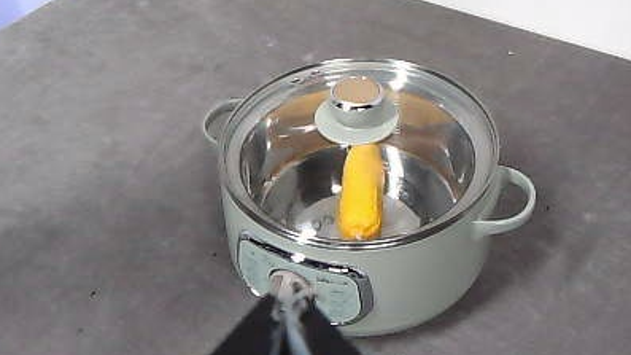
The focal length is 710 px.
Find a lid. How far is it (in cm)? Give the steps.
Pixel: (383, 129)
Edge pixels: (221, 154), (496, 154)
Size in the image = 496 − 221 = 275 px
Real size ≈ 23.4 cm
Depth = focal length × real size / size in the image = 710 × 23.4 / 275 = 60.4 cm
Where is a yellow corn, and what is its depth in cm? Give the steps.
Pixel: (360, 212)
Edge pixels: (342, 190), (381, 192)
Size in the image = √((381 − 342)² + (192 − 190)²) = 39 px
Real size ≈ 3.5 cm
Depth = focal length × real size / size in the image = 710 × 3.5 / 39 = 63.7 cm
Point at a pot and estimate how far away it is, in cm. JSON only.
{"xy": [288, 204], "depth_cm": 70.4}
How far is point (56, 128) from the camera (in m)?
0.865
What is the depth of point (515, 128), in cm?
81.3
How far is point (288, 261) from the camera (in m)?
0.557
